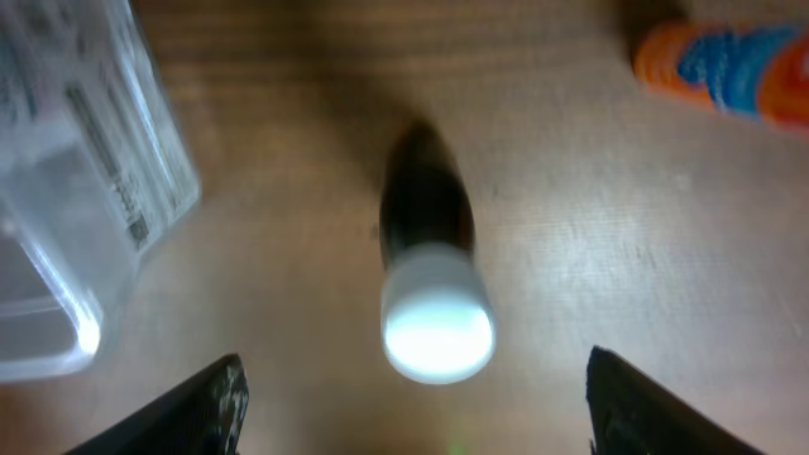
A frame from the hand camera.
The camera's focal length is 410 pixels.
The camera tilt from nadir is 28 deg.
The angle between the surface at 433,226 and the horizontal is 78 deg.
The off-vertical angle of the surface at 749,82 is 1 deg.
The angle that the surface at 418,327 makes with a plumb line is 78 deg.
